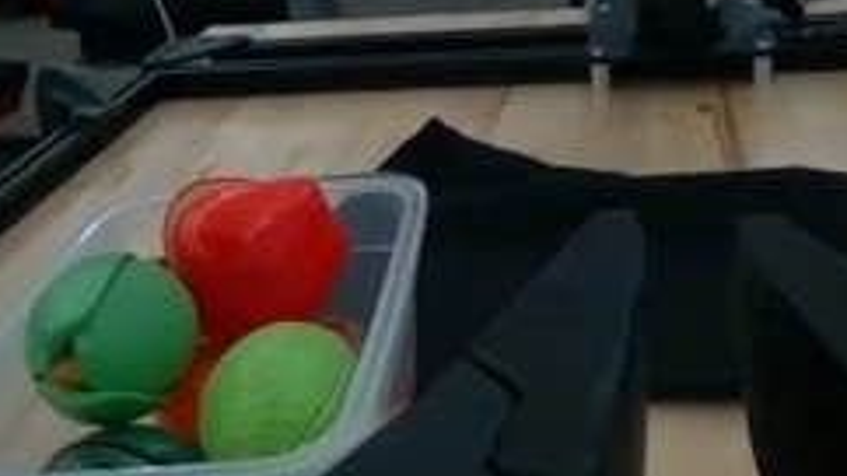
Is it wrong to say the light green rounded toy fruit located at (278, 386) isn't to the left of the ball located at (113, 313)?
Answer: no
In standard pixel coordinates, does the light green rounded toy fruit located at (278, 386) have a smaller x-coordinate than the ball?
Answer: no
